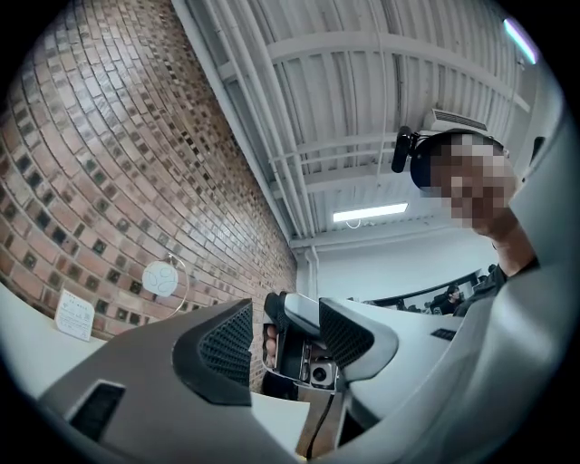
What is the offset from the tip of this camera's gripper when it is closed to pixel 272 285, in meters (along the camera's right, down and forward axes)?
(-0.176, 0.684, 1.608)

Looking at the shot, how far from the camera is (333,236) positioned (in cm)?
288.9

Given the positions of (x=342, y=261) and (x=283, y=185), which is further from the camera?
(x=342, y=261)

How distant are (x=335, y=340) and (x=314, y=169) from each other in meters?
2.239

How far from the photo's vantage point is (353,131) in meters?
1.464

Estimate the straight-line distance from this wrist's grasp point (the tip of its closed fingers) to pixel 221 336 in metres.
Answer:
0.068

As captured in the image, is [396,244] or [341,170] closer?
[341,170]

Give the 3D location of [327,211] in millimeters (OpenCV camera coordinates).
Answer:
(879, -360, 2751)

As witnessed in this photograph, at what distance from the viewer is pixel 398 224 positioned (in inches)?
104.80

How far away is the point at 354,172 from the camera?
1.834 metres

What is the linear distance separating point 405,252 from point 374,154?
2.518 meters

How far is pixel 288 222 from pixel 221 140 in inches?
80.05

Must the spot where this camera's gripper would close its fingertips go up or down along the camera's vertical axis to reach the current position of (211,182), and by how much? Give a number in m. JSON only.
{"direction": "up", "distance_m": 0.370}

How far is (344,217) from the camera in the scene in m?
2.003

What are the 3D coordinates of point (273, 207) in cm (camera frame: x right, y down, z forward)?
(-18.2, -32.1, 207.0)

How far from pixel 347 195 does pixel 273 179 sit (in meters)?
1.372

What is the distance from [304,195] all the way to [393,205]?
1.364 m

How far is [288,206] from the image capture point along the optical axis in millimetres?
2052

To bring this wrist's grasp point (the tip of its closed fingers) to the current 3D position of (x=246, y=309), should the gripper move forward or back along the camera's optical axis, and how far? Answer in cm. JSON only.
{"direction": "back", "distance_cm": 2.6}

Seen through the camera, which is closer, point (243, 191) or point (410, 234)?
point (243, 191)

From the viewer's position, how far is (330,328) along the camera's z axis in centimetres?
7.8

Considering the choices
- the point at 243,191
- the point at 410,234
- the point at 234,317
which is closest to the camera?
the point at 234,317

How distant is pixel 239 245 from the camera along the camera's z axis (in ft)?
3.663

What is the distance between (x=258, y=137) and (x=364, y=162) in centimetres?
160.3

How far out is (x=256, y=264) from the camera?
4.449 ft

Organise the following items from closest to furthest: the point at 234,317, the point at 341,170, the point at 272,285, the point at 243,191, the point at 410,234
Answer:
the point at 234,317 → the point at 243,191 → the point at 272,285 → the point at 341,170 → the point at 410,234

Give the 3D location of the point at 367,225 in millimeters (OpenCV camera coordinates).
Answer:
(1898, -86, 2880)
